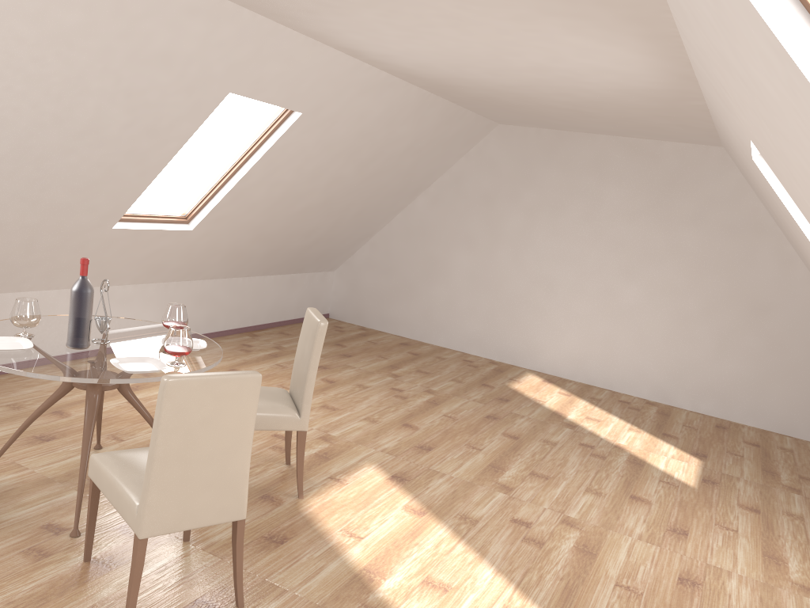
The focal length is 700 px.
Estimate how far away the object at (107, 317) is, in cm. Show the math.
Edges: (107, 279), (99, 344)
True size ~ 32.5 cm
Size in pixels = sqrt((107 - 99)**2 + (344 - 279)**2) = 65 px
Distance from the camera = focal length * true size / size in pixels = 700 * 32.5 / 65 = 350.0 cm
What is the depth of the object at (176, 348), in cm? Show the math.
Edges: (175, 325), (175, 370)
True size ~ 21.6 cm
Size in pixels = 370 - 325 = 45 px
Distance from the camera = focal length * true size / size in pixels = 700 * 21.6 / 45 = 336.0 cm
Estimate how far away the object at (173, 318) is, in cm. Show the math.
Edges: (169, 303), (169, 334)
True size ~ 16.9 cm
Size in pixels = 334 - 303 = 31 px
Distance from the camera = focal length * true size / size in pixels = 700 * 16.9 / 31 = 381.6 cm
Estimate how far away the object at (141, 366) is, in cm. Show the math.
Edges: (111, 364), (165, 364)
True size ~ 24.5 cm
Size in pixels = 165 - 111 = 54 px
Distance from the camera = focal length * true size / size in pixels = 700 * 24.5 / 54 = 317.6 cm
